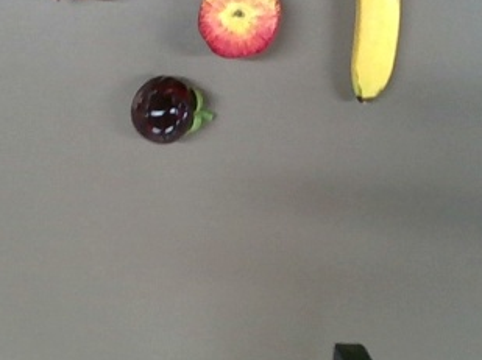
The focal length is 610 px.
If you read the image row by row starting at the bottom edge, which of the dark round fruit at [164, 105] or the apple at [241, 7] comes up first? the dark round fruit
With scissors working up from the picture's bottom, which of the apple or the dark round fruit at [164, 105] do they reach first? the dark round fruit
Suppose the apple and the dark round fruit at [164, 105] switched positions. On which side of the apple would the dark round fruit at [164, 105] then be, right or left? right
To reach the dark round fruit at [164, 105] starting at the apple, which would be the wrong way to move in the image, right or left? right
